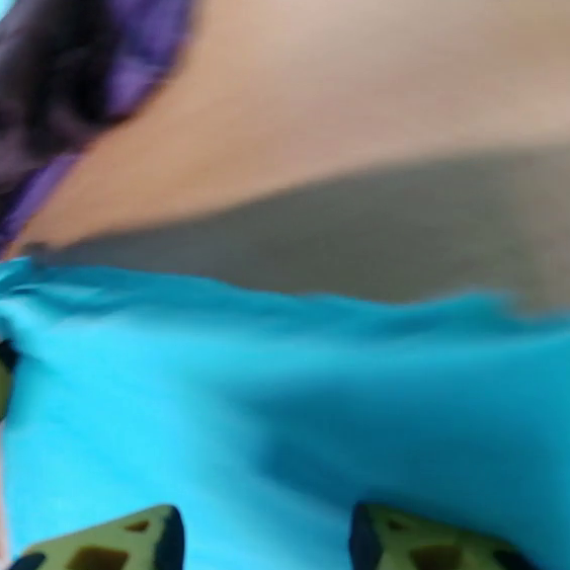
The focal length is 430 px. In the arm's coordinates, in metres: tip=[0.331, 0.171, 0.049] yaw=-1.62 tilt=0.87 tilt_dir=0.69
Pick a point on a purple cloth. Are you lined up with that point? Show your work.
Purple cloth: pixel (152, 20)
Where the gripper would land if lowered straight down: (337, 495)
Error right in the image ≈ -0.084 m
Error up in the image ≈ 0.210 m
Image right, in the arm's axes = (cos(yaw), sin(yaw)) = (cos(-1.62), sin(-1.62)) = (-0.049, -0.999)
Image up, in the arm's axes = (-sin(yaw), cos(yaw)) = (0.999, -0.049)
Move = error right × image right + error up × image up = -0.084 × (-0.049, -0.999) + 0.210 × (0.999, -0.049) = (0.214, 0.074) m
New position = tip + move = (0.331, 0.171) + (0.214, 0.074) = (0.545, 0.245) m
Length of the move = √(0.214² + 0.074²) = 0.226 m
Lined up (within 0.02 m)? 0.226 ≥ 0.02, so no
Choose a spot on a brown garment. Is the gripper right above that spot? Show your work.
Brown garment: pixel (34, 97)
Where the gripper would land if lowered straight down: (337, 495)
Error right in the image ≈ -0.106 m
Error up in the image ≈ 0.151 m
Image right, in the arm's axes = (cos(yaw), sin(yaw)) = (cos(-1.62), sin(-1.62)) = (-0.049, -0.999)
Image up, in the arm's axes = (-sin(yaw), cos(yaw)) = (0.999, -0.049)
Move = error right × image right + error up × image up = -0.106 × (-0.049, -0.999) + 0.151 × (0.999, -0.049) = (0.156, 0.098) m
New position = tip + move = (0.331, 0.171) + (0.156, 0.098) = (0.487, 0.269) m
Length of the move = √(0.156² + 0.098²) = 0.184 m
Lined up (within 0.02 m)? 0.184 ≥ 0.02, so no
